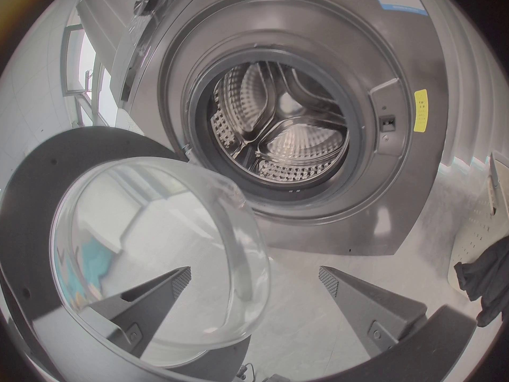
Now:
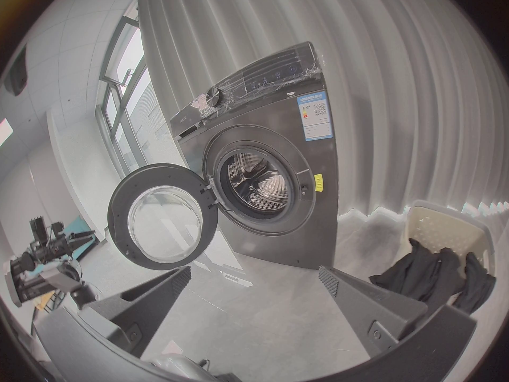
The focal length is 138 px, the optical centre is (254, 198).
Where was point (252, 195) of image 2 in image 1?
[262, 164]
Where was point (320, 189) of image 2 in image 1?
[422, 127]
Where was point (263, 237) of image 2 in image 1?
[295, 227]
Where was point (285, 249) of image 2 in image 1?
[331, 238]
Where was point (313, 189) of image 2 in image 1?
[410, 127]
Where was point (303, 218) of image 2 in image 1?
[373, 190]
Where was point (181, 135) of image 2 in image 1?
[125, 100]
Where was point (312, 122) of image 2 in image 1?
out of view
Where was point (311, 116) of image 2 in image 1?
out of view
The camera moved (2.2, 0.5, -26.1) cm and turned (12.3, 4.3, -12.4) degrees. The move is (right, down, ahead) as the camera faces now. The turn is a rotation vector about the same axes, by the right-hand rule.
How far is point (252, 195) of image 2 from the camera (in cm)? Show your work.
In image 1: (262, 164)
Lens distortion: small
Without the rotation = (262, 164) rotated by (-12.3, -4.3, 12.4) degrees = (255, 195)
Parallax in x = 255 − 252 = 3 px, too small to triangulate
Depth ≈ 67.2 cm
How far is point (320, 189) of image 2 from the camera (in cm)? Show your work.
In image 1: (422, 127)
Lens distortion: too large to triangulate
Depth ≈ 38.1 cm
